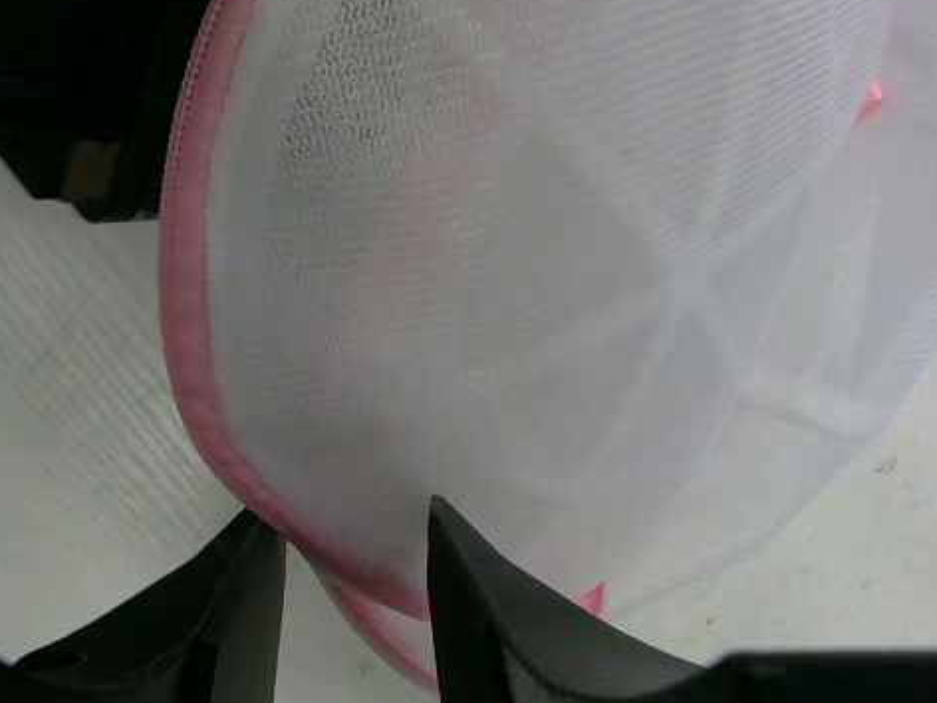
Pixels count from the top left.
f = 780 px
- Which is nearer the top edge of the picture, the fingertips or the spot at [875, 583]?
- The fingertips.
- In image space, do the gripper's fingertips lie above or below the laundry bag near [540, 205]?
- Below.
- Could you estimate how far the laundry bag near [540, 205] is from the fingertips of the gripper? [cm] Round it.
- 7 centimetres.
